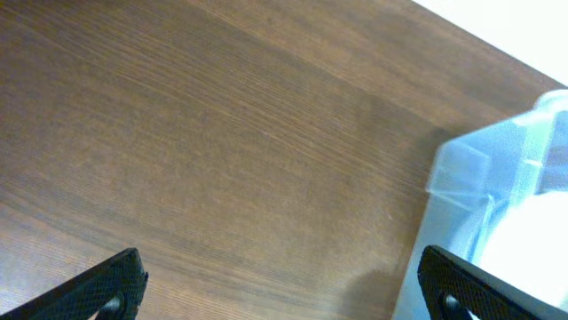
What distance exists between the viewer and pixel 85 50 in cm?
29.5

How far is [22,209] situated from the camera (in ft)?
0.877

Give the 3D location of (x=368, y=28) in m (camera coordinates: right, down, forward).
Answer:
(0.107, -0.168, 0.366)

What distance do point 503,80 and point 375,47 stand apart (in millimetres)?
197

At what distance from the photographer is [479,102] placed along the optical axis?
388 mm

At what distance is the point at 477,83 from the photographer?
391 millimetres

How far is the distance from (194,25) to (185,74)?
0.059 m

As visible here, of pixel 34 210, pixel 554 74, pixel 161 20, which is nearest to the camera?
pixel 34 210

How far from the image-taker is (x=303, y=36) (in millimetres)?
347

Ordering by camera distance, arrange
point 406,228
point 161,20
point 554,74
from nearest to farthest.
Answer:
point 161,20, point 406,228, point 554,74

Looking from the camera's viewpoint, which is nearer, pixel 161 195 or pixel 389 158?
pixel 161 195

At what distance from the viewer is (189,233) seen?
29.5 centimetres

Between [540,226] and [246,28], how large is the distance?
1.372 ft

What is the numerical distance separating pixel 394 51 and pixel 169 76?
27.6 centimetres

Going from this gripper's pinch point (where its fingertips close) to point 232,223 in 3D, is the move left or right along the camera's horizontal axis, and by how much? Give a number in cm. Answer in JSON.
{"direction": "left", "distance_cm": 5.4}

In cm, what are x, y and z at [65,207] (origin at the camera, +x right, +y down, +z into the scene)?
(-21.2, 4.5, 27.5)

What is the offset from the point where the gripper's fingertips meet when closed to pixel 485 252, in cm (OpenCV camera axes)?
(16.4, 4.1, 13.7)

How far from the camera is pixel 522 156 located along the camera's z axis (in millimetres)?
229

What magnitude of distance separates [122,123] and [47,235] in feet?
0.411

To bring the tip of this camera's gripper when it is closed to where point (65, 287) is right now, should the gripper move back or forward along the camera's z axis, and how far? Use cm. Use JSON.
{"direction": "back", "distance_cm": 2.8}

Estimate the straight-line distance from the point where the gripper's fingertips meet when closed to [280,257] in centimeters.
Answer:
22.8

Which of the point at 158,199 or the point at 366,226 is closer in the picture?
the point at 158,199

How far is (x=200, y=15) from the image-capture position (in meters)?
0.324

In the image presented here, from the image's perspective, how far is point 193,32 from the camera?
32.0 cm

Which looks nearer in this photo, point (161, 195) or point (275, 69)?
point (161, 195)

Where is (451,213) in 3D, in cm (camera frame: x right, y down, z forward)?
(20.7, 6.6, 35.7)

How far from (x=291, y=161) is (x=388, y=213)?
0.133m
